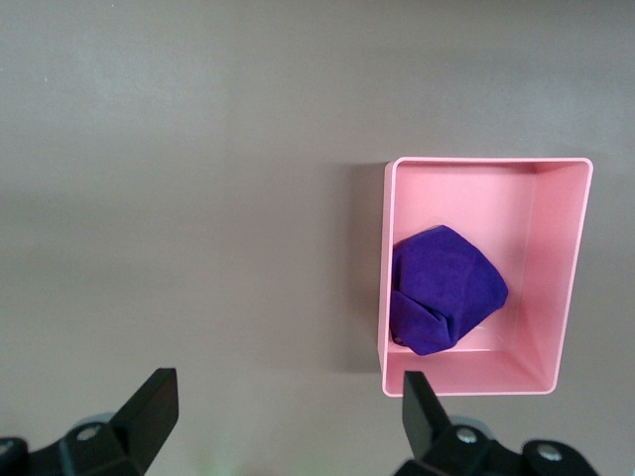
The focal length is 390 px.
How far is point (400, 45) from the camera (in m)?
0.513
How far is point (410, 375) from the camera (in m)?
0.141
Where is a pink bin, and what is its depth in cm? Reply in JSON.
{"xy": [519, 208], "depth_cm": 57.1}
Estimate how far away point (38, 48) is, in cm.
50.5
